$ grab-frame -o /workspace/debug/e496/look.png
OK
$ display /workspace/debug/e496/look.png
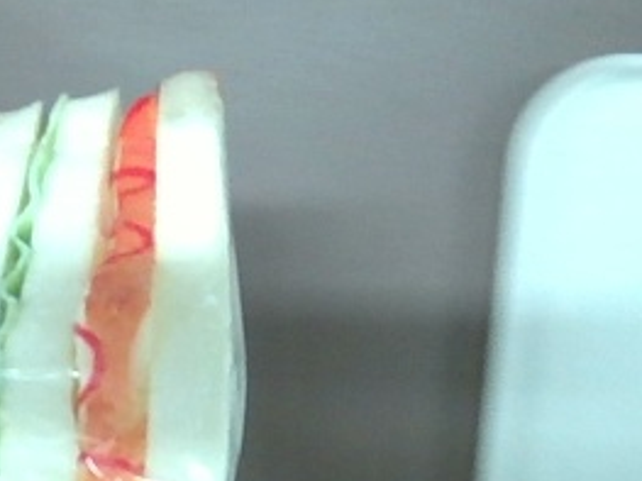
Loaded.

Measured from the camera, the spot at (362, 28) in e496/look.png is 350 millimeters away.
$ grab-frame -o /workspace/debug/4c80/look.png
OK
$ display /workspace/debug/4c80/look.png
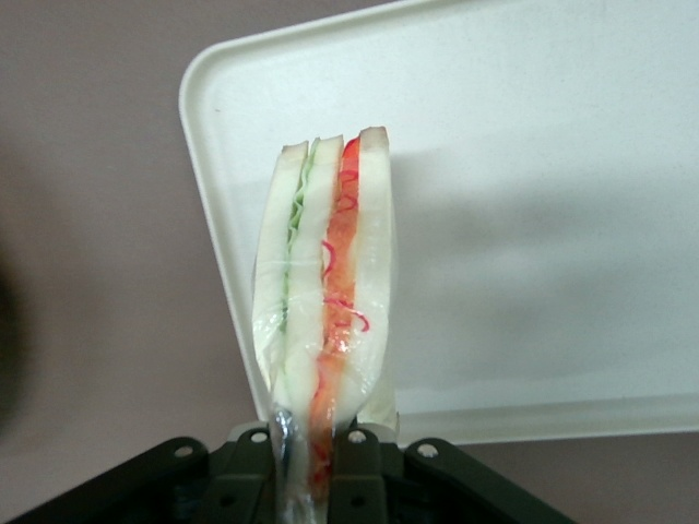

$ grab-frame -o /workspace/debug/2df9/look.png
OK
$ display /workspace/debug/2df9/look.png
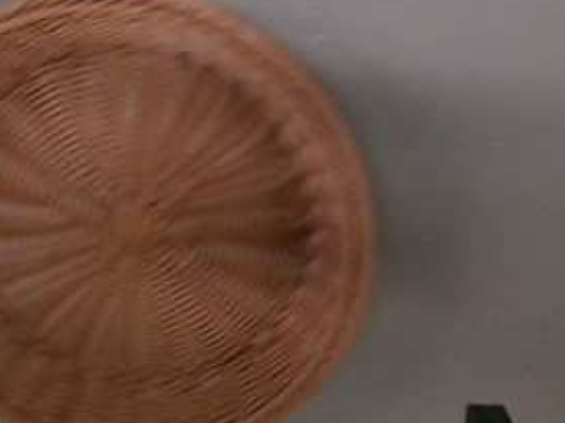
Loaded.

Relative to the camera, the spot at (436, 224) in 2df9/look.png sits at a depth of 504 millimeters.
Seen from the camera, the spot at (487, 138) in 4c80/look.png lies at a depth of 237 millimeters.
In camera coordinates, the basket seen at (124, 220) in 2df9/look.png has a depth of 504 millimeters.
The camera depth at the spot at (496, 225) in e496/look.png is 357 millimeters.
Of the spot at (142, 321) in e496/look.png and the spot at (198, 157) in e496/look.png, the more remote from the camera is the spot at (198, 157) in e496/look.png.
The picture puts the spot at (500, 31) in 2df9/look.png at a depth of 467 millimeters.
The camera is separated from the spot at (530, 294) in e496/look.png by 357 millimeters.
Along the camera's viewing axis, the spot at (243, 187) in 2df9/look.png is 490 millimeters out.
